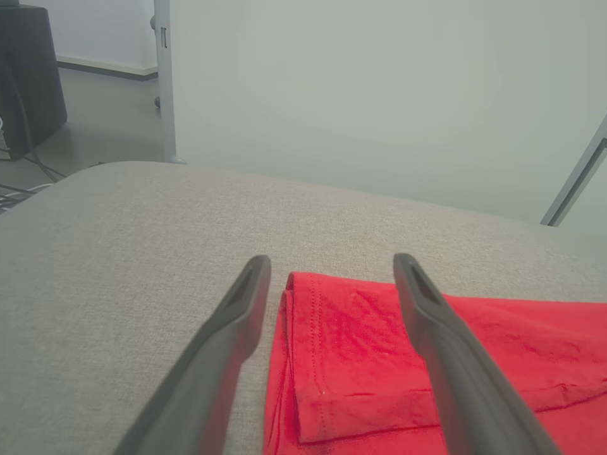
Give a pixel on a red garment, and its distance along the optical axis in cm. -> (501,341), 21.2 cm
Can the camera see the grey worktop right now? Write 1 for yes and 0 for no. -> 1
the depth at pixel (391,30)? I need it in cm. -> 57.0
